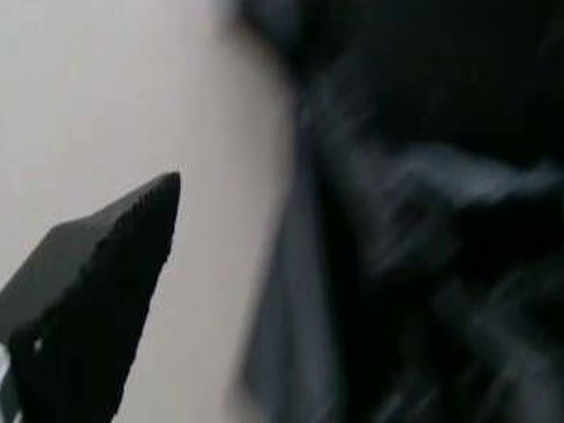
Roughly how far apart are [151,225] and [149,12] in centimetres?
20.1

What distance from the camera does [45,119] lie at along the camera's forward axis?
259mm

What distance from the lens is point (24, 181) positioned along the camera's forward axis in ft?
0.822

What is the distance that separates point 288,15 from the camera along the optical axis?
26.6 cm

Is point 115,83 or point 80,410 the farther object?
point 115,83

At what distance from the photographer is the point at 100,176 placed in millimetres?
259

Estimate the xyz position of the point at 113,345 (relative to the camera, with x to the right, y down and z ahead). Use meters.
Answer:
(-0.032, 0.019, 0.096)

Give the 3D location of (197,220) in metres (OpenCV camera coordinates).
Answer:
(-0.044, 0.004, 0.266)

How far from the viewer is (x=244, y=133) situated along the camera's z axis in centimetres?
28.3

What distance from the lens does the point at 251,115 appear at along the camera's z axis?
0.286 m

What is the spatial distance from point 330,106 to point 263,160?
47 mm

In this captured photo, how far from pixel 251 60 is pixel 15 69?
12.3 cm

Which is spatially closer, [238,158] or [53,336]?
[53,336]

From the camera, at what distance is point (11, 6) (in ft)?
0.875

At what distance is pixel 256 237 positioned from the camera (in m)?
0.271

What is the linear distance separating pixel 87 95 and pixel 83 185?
0.124 ft

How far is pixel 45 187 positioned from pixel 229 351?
110 millimetres

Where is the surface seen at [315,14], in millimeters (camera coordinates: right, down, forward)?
(19, -81, 263)

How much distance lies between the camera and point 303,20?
0.868ft

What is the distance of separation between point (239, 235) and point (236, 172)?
0.027 metres
